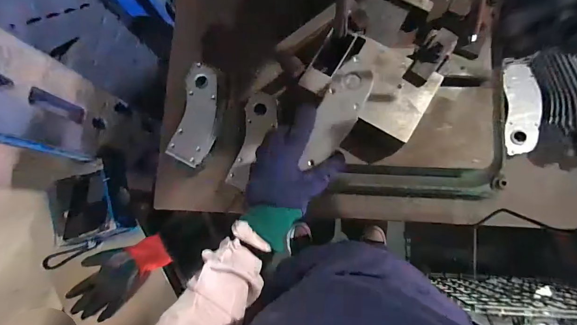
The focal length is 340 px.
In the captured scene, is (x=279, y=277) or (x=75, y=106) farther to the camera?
(x=75, y=106)

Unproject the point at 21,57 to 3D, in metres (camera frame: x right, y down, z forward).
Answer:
(-0.401, -0.158, 0.531)

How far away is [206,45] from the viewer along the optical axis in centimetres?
69.3

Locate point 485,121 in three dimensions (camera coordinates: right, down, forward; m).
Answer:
(0.329, -0.068, 0.554)

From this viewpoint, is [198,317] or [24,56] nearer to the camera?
[198,317]

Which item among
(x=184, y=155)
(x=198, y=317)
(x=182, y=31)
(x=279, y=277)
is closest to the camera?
(x=198, y=317)

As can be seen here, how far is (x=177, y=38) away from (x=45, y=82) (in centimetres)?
23.9

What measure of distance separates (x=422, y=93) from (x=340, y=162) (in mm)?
169

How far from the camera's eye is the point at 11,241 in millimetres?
711

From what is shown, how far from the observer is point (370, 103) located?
498mm

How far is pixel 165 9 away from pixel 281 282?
0.816 m

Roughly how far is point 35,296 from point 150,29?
704mm

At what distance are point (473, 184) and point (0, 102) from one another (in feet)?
2.411

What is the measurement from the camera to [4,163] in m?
0.704

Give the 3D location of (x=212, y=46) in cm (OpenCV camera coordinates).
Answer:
(-15.2, -23.3, 69.5)

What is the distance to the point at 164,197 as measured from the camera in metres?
0.677

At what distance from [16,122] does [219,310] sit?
444 millimetres

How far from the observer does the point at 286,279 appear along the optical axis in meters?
0.415

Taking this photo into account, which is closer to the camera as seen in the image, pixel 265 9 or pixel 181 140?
pixel 181 140

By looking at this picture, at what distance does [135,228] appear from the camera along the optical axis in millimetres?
757

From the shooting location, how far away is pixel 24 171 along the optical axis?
0.737 meters

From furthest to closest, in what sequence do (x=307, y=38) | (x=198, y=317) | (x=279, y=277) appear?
1. (x=307, y=38)
2. (x=279, y=277)
3. (x=198, y=317)

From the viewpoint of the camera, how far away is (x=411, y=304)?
1.050 ft
